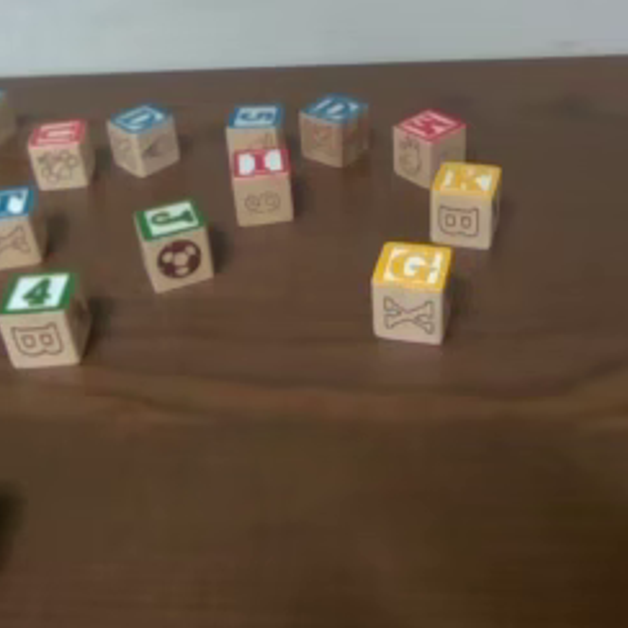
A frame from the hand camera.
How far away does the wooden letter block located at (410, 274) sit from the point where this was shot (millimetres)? Approximately 346 mm.
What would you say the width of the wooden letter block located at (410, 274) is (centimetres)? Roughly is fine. I'd estimate 3 cm.
